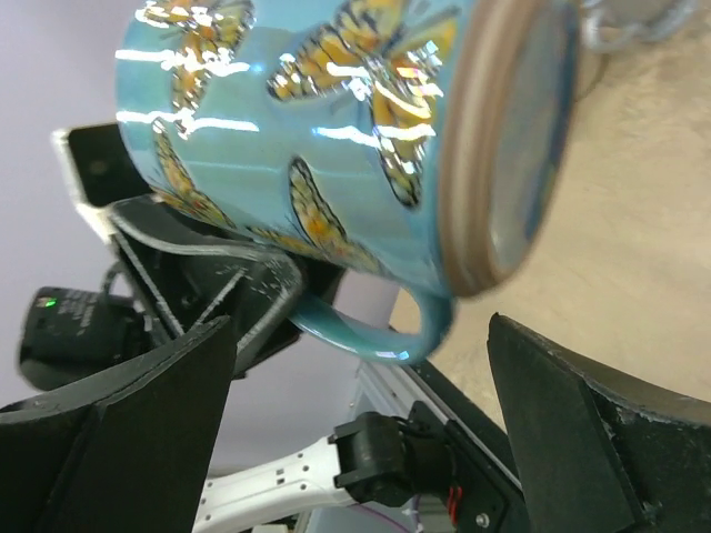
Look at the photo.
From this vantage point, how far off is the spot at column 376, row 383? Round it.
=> Approximately 0.74 meters.
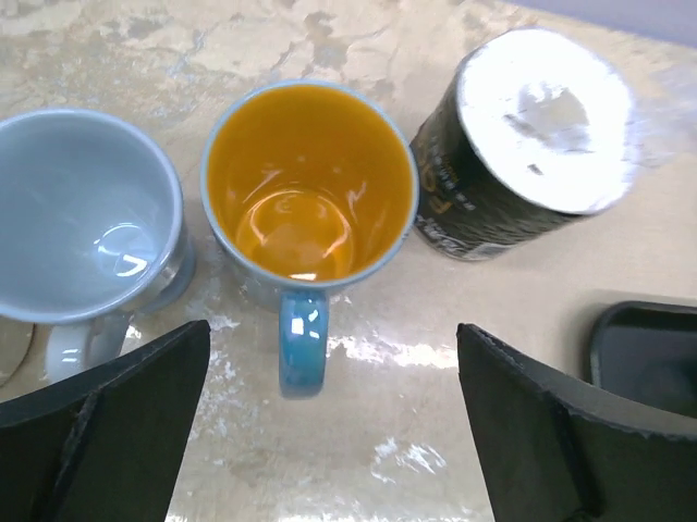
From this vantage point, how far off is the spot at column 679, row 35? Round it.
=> Approximately 0.37 meters.
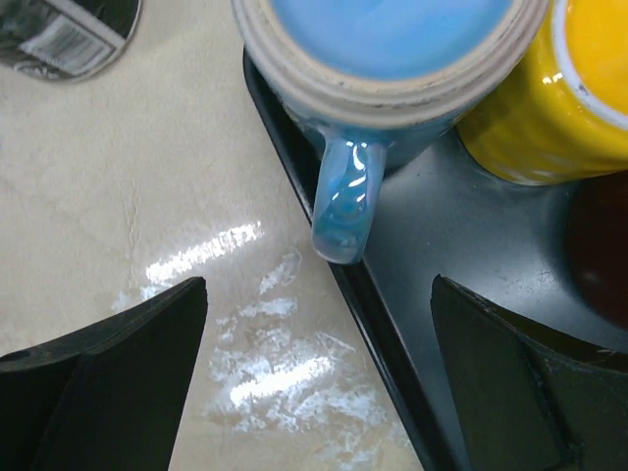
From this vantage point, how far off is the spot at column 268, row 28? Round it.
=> Approximately 0.10 meters.
